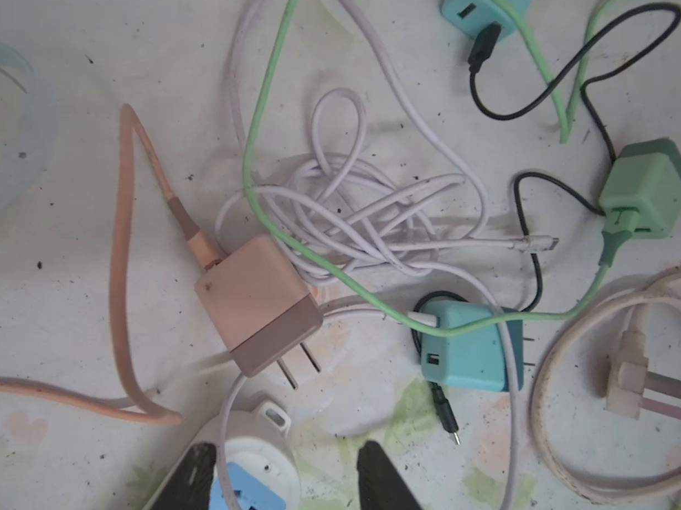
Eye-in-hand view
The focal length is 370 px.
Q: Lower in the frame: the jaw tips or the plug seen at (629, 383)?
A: the jaw tips
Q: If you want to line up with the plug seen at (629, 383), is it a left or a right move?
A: right
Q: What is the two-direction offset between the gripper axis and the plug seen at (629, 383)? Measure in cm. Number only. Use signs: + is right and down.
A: 20.5, 7.5
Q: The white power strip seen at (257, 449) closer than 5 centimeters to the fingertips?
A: no
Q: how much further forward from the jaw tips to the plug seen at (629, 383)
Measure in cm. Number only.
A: 10.1
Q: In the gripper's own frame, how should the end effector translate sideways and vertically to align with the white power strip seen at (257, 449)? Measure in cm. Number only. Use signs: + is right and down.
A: -1.1, 5.6
